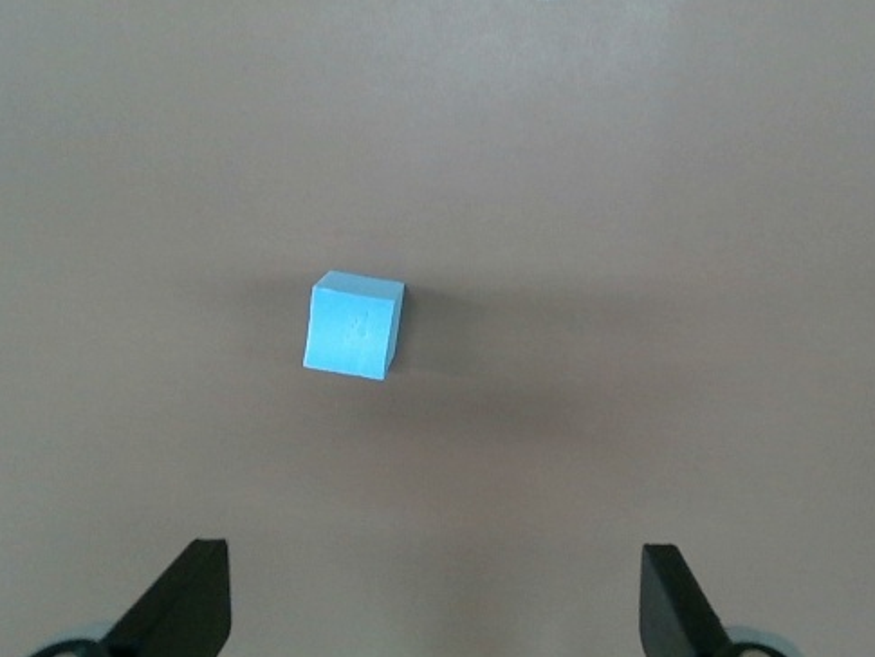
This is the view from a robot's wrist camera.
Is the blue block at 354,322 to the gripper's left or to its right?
The answer is left.
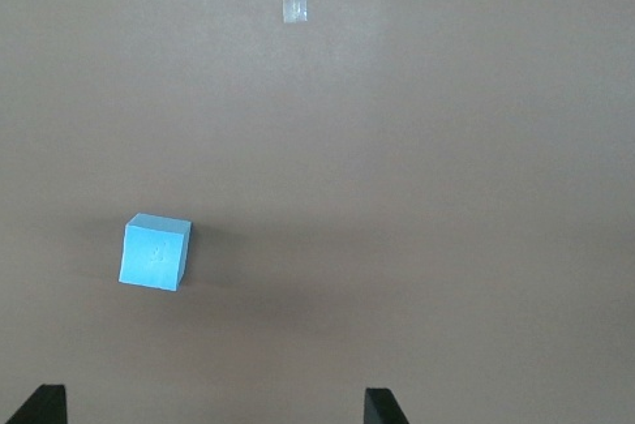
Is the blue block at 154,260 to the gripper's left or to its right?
The answer is left.
